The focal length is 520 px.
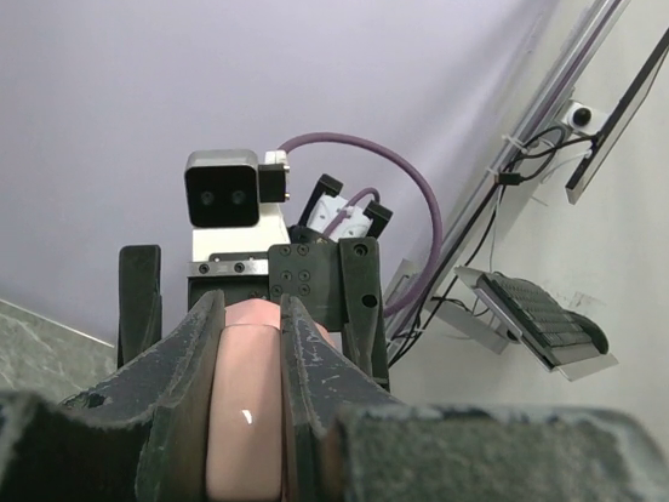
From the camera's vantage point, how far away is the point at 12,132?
692 mm

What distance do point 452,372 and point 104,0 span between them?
3.158 feet

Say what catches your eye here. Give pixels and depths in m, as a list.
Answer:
- pink handle (247, 417): 0.101 m

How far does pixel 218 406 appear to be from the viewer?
0.098 m

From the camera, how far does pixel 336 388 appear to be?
3.22 inches

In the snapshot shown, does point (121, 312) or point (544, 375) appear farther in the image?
point (544, 375)

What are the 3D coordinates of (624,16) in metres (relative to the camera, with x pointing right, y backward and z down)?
(0.496, -0.946, -0.404)

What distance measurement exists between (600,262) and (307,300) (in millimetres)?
1027

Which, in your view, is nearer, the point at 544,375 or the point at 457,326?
the point at 457,326

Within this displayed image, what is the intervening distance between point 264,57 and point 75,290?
0.459 meters

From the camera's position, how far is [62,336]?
719mm

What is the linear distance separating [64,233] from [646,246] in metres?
1.128

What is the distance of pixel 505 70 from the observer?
2.717ft

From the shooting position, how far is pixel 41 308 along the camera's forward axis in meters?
0.783

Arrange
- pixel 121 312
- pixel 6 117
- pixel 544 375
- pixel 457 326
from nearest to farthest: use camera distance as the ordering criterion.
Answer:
pixel 121 312 < pixel 6 117 < pixel 457 326 < pixel 544 375

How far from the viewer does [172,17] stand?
2.247 ft

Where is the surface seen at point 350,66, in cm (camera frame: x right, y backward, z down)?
(2.2, -76.6, -27.0)

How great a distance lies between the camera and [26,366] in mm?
625
